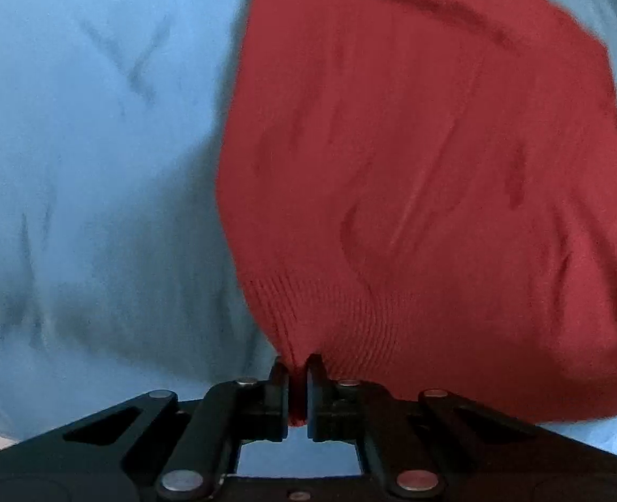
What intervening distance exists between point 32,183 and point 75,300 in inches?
3.07

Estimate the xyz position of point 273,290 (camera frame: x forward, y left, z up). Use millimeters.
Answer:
(195, 17, -20)

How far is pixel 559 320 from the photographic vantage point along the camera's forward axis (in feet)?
0.794

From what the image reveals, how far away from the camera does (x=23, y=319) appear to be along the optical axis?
17.3 centimetres

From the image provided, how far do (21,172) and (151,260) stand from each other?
10.5cm

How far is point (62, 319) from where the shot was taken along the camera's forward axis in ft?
0.582

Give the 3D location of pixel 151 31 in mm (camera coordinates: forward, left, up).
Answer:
(236, 110, 159)

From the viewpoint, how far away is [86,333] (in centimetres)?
17.9

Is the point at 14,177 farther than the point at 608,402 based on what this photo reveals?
No

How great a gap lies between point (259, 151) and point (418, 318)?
0.132 metres

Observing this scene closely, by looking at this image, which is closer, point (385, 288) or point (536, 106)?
point (385, 288)

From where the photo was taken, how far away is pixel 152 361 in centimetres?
18.3

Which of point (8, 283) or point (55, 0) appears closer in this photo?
point (8, 283)

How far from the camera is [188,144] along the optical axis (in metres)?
0.218

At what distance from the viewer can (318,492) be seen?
57 mm

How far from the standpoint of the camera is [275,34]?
0.824 ft

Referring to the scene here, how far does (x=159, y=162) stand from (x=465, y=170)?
0.197 meters
